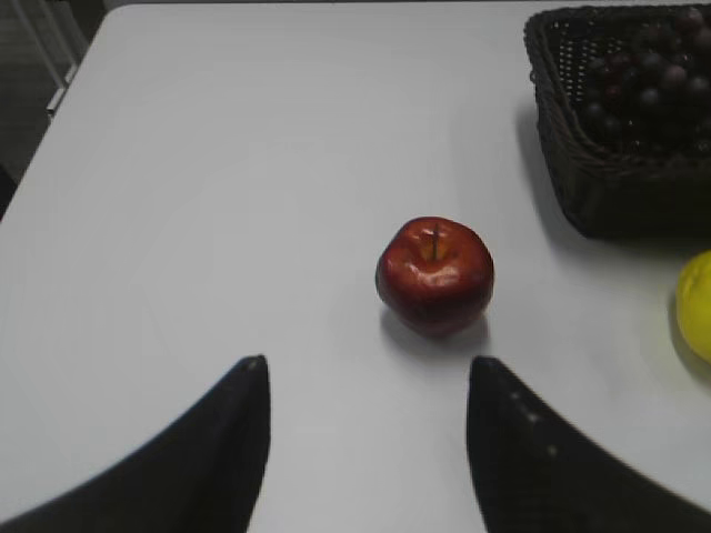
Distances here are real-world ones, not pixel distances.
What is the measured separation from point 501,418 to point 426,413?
249 mm

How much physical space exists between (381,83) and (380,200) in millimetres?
156

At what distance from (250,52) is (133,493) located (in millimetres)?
569

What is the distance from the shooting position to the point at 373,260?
40.6 cm

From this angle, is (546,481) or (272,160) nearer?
(546,481)

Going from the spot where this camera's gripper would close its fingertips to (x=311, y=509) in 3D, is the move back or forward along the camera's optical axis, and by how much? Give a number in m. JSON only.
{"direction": "forward", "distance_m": 0.183}

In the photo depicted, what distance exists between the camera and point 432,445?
32.2 cm

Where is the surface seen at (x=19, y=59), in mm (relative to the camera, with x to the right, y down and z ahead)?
(-1143, -643, 1874)

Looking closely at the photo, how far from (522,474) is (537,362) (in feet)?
0.931

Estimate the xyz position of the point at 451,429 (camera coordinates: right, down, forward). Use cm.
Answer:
(5.7, 10.8, 32.7)

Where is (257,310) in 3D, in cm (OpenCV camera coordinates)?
(-6.9, 4.3, 38.2)

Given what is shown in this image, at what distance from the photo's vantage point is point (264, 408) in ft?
0.375

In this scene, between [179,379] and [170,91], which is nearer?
[179,379]

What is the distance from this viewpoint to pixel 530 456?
0.082m

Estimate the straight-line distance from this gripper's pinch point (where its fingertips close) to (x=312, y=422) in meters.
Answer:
0.225

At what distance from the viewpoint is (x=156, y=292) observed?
0.394 meters

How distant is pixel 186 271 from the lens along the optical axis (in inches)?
15.95

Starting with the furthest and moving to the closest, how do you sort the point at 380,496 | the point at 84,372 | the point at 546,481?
the point at 84,372 > the point at 380,496 > the point at 546,481

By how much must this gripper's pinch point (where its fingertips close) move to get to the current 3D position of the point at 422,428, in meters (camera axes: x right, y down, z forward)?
(0.037, 0.072, 0.208)

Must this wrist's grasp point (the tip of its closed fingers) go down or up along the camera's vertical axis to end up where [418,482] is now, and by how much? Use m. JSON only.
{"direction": "down", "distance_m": 0.096}

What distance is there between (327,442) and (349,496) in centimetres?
3.3

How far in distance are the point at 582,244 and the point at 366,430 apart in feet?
0.700

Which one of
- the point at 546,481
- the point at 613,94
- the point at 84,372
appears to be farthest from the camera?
the point at 613,94

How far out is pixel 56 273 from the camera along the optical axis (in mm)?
407

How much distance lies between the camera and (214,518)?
8.2cm

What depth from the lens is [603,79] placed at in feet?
1.454

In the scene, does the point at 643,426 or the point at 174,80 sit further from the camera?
the point at 174,80
